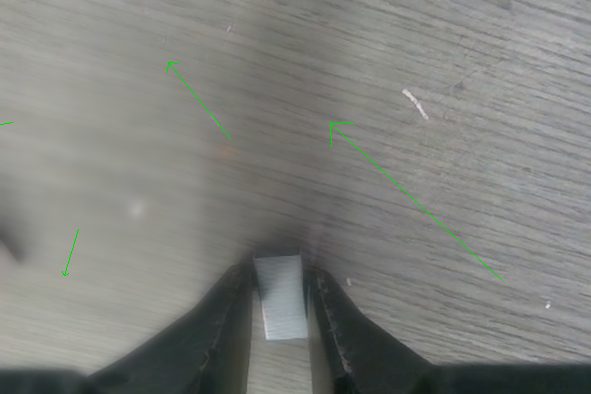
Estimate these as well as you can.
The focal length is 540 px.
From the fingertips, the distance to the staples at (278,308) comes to 0.7 cm.
